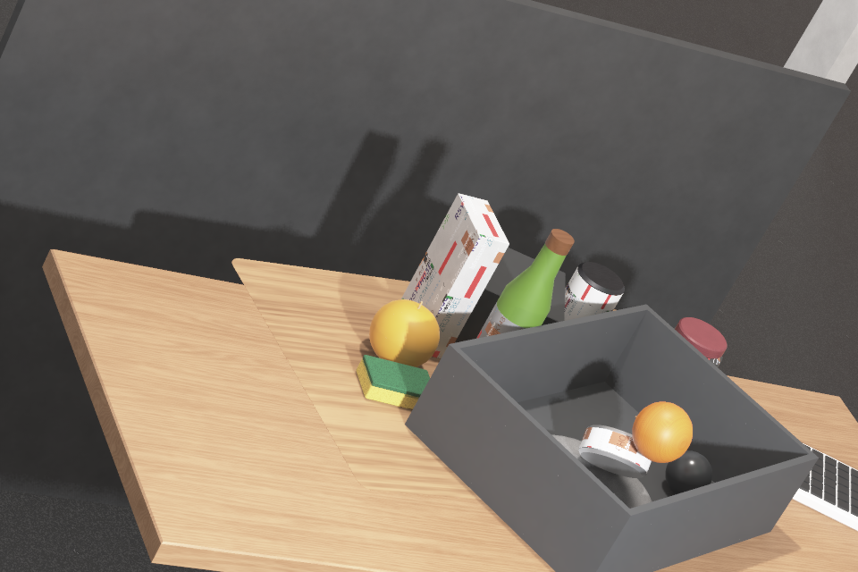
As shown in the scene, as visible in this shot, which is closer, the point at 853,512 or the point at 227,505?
the point at 227,505

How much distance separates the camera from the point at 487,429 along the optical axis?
9.940ft

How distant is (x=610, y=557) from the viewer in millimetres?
2958

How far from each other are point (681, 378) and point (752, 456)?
13.4cm

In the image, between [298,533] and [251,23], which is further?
[251,23]

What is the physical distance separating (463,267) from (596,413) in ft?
0.914

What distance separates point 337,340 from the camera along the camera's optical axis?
3.195m

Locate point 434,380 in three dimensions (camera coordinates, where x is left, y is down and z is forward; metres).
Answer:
(-0.007, 0.108, 3.070)

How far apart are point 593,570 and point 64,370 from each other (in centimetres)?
96.4

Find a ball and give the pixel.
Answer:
[688, 472]

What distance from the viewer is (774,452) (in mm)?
3256

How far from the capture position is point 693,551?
3134 millimetres

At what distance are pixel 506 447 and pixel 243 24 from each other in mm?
699

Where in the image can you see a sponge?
(391,382)

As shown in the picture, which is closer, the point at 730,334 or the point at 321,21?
the point at 321,21

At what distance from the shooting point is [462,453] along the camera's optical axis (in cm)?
305.6

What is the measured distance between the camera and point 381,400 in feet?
10.233

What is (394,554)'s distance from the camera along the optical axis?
2.877m

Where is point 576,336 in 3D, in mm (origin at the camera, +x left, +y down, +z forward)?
(-179, 61, 3255)
